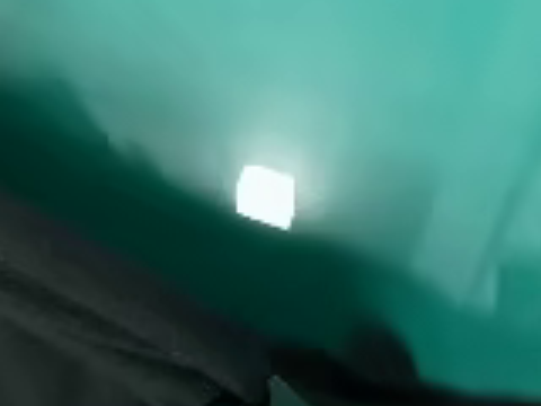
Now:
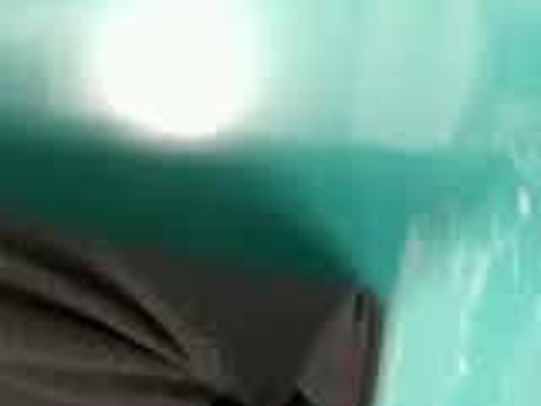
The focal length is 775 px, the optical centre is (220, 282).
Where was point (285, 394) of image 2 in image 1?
on the gripper
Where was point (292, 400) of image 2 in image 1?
on the gripper
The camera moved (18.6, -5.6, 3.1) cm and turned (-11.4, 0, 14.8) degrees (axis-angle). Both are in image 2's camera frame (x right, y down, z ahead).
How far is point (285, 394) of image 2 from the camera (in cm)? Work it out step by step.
Match in image 1: it moves with the camera, so can't triangulate
Depth by eye ≈ 15.3 cm
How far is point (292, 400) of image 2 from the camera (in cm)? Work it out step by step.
Match in image 1: it moves with the camera, so can't triangulate
Depth by eye ≈ 14.8 cm
